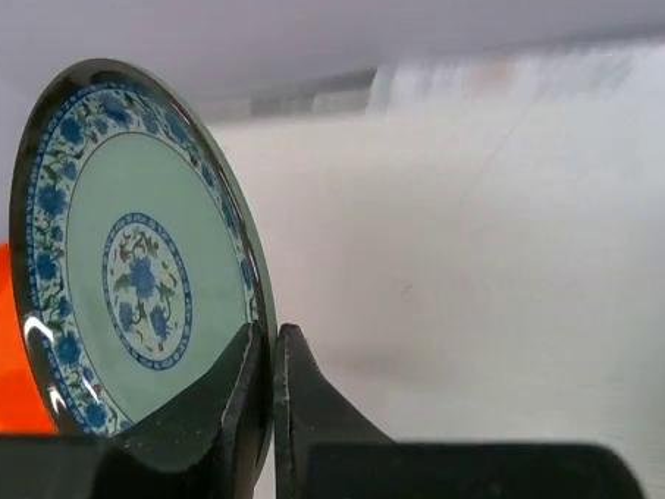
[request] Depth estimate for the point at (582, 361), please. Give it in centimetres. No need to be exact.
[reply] The estimated depth of the point at (582, 361) from the camera is 36 cm.
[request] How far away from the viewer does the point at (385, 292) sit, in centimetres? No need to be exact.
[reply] Looking through the camera, the point at (385, 292) is about 44 cm away.
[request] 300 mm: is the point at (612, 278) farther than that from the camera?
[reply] Yes.
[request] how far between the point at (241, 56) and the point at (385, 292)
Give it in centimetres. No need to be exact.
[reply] From the point at (241, 56) to the point at (385, 292) it is 31 cm.
